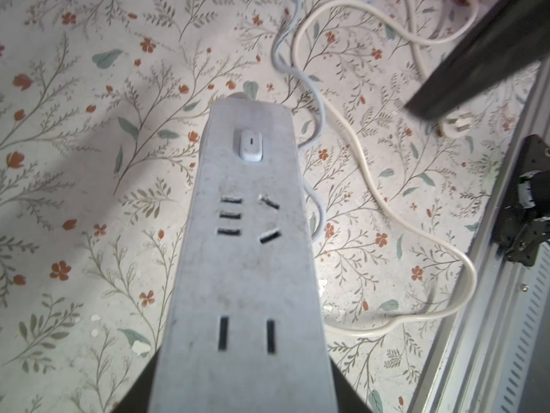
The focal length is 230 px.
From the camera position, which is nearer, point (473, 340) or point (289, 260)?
point (289, 260)

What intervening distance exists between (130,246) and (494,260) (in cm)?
46.4

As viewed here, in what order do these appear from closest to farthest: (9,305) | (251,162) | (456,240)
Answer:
(251,162) < (9,305) < (456,240)

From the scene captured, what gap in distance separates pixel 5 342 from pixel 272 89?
342 mm

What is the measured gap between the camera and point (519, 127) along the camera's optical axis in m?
0.421

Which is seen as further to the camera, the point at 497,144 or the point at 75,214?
the point at 497,144

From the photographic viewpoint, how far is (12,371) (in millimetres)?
163

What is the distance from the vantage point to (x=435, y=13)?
39.2cm

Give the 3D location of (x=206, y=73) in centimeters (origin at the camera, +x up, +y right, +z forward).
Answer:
(14.1, -7.9, 25.2)

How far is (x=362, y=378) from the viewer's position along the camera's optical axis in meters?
0.268

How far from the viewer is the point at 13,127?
18.2 centimetres

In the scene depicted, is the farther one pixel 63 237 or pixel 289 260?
pixel 63 237

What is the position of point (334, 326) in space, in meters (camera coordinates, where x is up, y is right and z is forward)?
(-0.120, 0.062, 0.258)

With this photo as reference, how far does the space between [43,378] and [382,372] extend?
0.332 m

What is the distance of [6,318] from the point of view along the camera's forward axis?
0.165 meters

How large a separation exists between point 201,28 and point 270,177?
257mm

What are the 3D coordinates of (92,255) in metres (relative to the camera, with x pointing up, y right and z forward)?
(-0.042, -0.168, 0.192)

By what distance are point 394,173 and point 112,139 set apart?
33.4cm

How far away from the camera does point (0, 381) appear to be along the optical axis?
159mm

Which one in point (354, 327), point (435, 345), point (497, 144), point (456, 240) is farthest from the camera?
point (497, 144)

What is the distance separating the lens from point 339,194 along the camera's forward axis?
29.1 centimetres

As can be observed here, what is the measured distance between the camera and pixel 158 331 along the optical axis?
0.204 meters

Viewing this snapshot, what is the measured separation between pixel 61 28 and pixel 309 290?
0.328m
